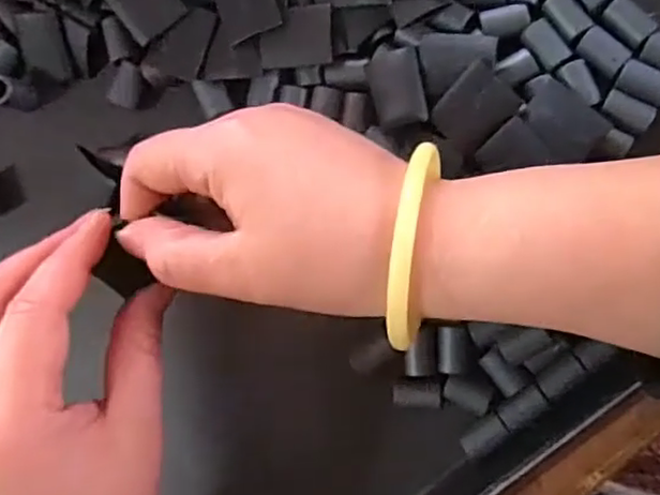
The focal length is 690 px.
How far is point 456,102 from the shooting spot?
271 mm

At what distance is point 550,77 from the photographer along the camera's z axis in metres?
0.27

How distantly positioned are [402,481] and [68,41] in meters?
0.25

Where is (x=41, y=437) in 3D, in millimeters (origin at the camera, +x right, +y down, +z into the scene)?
(-86, 57, 227)

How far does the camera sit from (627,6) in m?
0.26

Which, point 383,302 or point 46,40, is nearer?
point 383,302

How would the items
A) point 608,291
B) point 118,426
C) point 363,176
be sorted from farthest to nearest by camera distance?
point 118,426 → point 363,176 → point 608,291

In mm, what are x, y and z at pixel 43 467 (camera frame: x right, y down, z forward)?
(-85, 66, 227)

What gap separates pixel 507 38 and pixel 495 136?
0.04 meters

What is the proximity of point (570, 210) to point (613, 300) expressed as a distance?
0.03m

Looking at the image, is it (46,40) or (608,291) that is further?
(46,40)

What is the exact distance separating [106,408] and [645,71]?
0.24 m

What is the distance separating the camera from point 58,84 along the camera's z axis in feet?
1.11

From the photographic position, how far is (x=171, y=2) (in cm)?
30.3

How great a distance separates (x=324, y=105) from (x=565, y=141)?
0.338 feet

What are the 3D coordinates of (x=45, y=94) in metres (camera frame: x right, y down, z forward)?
(-0.130, -0.072, 0.343)

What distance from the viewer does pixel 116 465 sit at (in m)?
0.24

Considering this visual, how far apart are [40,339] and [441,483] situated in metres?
0.17

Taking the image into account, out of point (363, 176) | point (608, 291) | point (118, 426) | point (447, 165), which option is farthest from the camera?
point (447, 165)

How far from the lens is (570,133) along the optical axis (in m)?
0.26

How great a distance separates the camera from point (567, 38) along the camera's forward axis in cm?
26.7

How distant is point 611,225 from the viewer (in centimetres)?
19.9
